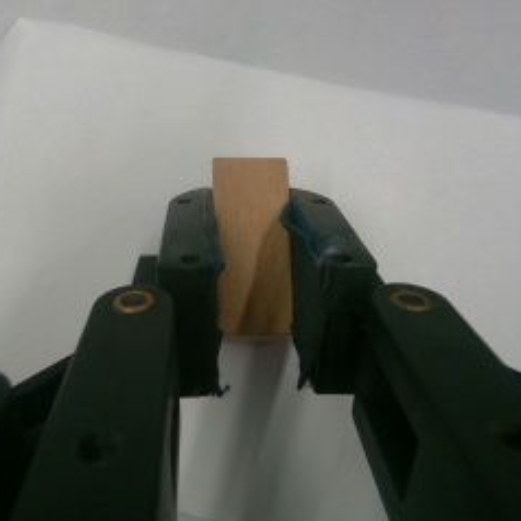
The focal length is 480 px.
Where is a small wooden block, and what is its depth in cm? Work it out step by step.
Pixel: (250, 180)
Opposite edges: (249, 157), (254, 332)
Size in pixels = sqrt((254 - 249)^2 + (332 - 157)^2) = 175 px
True size ≈ 3.8 cm
Distance = focal length * true size / size in pixels = 480 * 3.8 / 175 = 10.4 cm
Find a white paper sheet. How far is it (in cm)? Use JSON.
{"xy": [108, 114], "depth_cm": 12.2}
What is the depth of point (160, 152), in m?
0.12
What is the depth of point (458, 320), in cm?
7.3
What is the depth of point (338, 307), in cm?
8.3
